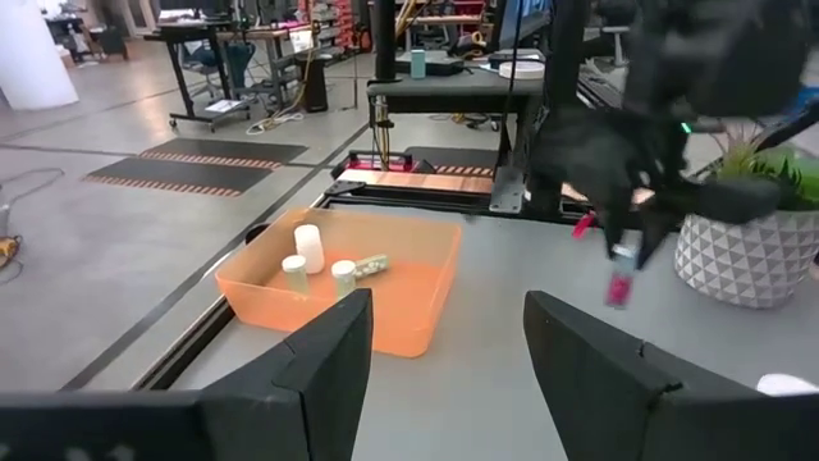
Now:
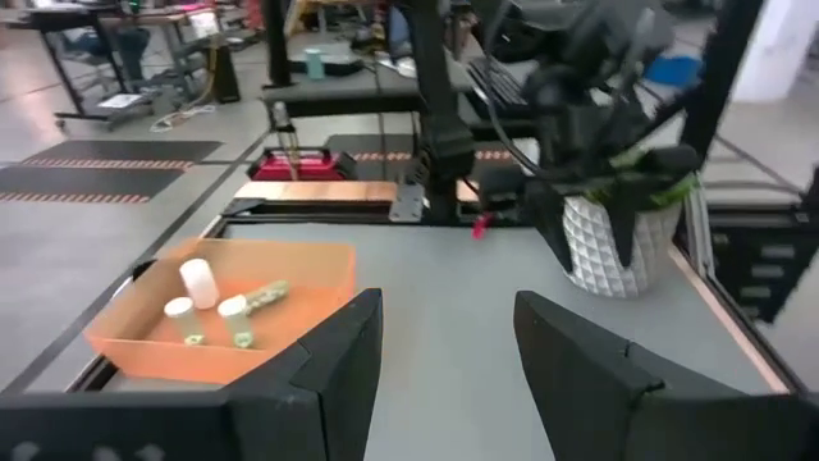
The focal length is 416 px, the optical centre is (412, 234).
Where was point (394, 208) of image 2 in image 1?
[494, 200]
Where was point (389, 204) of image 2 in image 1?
[488, 196]
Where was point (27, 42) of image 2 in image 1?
[150, 55]
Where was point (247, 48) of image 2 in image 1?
[336, 63]
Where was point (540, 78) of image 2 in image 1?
moved
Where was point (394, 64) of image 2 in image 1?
[495, 67]
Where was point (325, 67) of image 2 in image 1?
[427, 67]
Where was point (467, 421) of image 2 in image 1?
hidden
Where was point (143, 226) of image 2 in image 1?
[235, 215]
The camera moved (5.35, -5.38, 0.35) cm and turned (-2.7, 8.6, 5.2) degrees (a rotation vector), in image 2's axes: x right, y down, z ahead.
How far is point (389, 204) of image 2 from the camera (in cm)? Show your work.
Match in image 1: (488, 196)
Lens distortion: small
Corrected for the turn = (488, 196) rotated by (2.7, -8.6, -5.2) degrees = (420, 173)
Parallax in x = 420 − 389 = 31 px
Pixels from centre = 420 − 412 = 8 px
Depth = (focal length × move right − pixels from centre × move ahead) ÷ parallax = (416 × 5.35 − 8 × 0.35) ÷ 31 = (2225.6 − 2.8) ÷ 31 = 2222.8 ÷ 31 = 71.7 cm
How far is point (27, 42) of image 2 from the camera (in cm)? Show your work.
Match in image 1: (150, 55)
Lens distortion: small
Corrected for the turn = (150, 55) rotated by (2.7, -8.6, -5.2) degrees = (26, 39)
Parallax in y = 39 − 42 = -3 px, too small to triangulate
Depth by eye ≈ 488.6 cm
